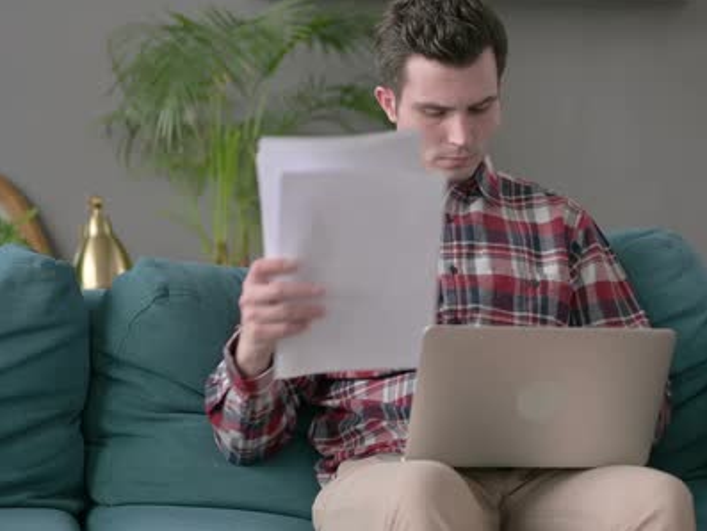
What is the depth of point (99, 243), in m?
3.04
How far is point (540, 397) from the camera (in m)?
1.78
